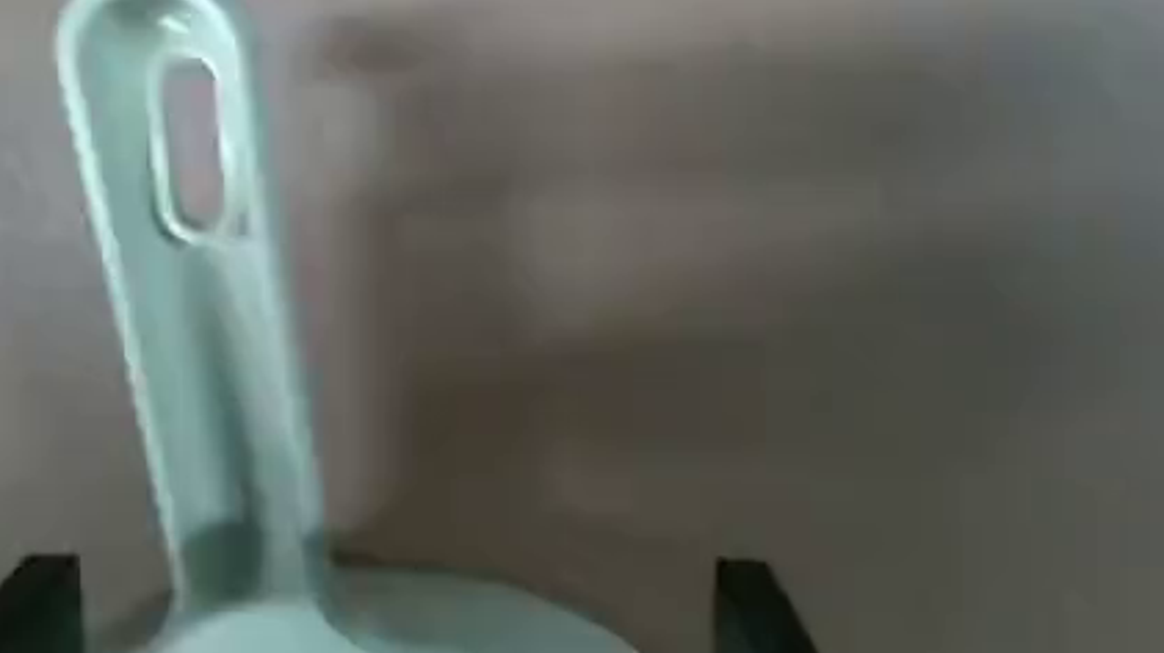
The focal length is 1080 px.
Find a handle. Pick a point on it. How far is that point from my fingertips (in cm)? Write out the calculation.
Where the fingertips would meet: at (404, 576), depth: about 15.6 cm
Handle: at (200, 308), depth: about 19.6 cm
Forward = object depth - fingertip depth = 19.6 - 15.6 = 4.0 cm
Right of the fingertips: about -3.9 cm
Down from the fingertips: about -3.6 cm
Straight-line distance = sqrt(forward^2 + right^2 + down^2) = sqrt(4.0^2 + (-3.9)^2 + (-3.6)^2) = 6.6 cm
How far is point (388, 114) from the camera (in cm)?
26.1
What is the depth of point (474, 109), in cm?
26.0
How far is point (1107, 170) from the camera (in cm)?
25.4
